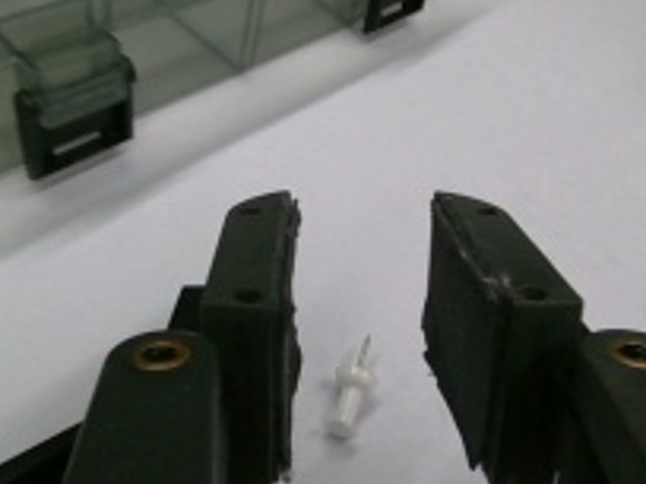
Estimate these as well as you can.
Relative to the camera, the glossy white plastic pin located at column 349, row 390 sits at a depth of 0.142 metres.
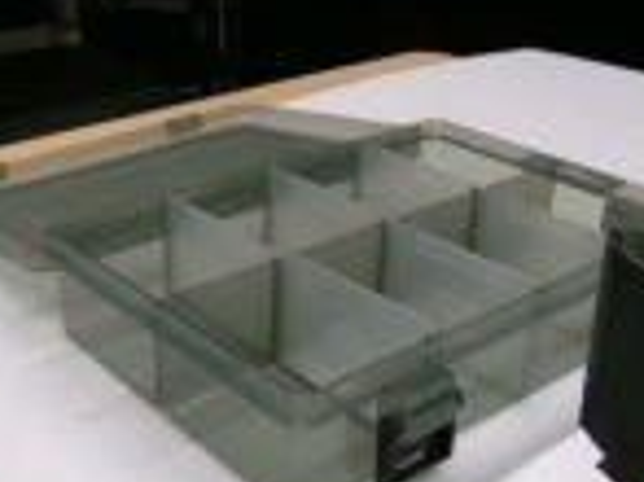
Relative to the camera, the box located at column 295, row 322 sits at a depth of 0.304 metres.
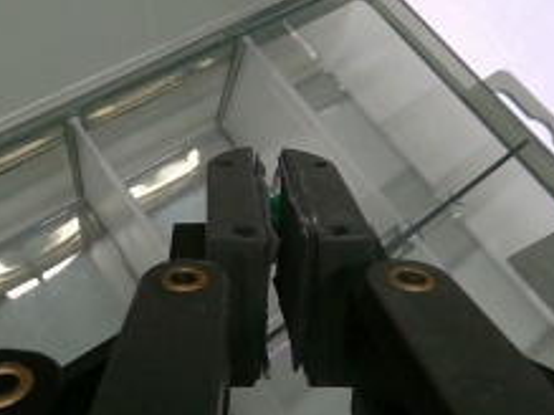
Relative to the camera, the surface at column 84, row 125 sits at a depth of 0.124 metres.
